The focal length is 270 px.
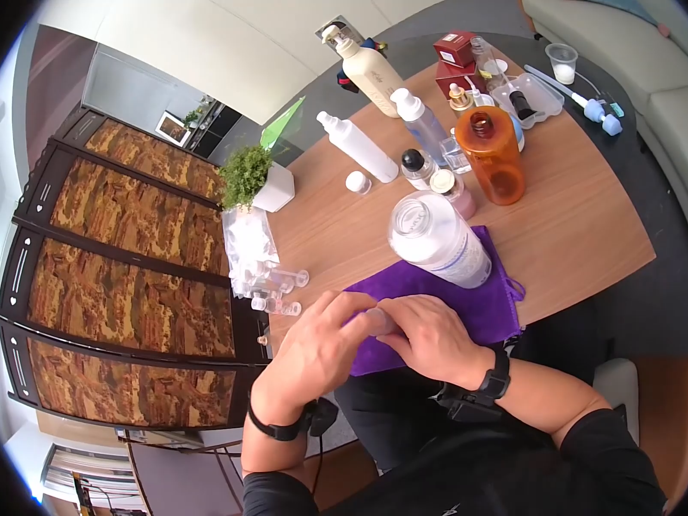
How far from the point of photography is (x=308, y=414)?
27.5cm

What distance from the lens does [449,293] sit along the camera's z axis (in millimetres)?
344

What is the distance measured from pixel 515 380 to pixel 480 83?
1.572 ft

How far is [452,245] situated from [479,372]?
6.68 inches

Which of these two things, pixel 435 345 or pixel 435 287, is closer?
pixel 435 345

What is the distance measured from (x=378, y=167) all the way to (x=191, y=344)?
1202 mm

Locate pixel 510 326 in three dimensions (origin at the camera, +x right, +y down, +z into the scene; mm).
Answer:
(213, 90, 284)

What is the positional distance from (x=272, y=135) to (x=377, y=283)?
228.2cm

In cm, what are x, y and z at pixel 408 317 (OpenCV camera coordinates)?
(7.6, 7.1, 30.2)

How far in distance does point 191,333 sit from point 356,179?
1149 mm

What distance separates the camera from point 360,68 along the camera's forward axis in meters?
0.37

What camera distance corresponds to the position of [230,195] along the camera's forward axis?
56.7 centimetres

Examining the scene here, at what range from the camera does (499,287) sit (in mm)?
301

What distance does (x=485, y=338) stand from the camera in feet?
0.98

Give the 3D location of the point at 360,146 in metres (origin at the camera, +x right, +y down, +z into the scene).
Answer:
(0.025, -0.175, 0.388)

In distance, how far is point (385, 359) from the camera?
390mm

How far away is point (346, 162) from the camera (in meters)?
0.55

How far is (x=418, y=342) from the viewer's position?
0.29 m

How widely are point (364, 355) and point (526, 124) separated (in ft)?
1.49
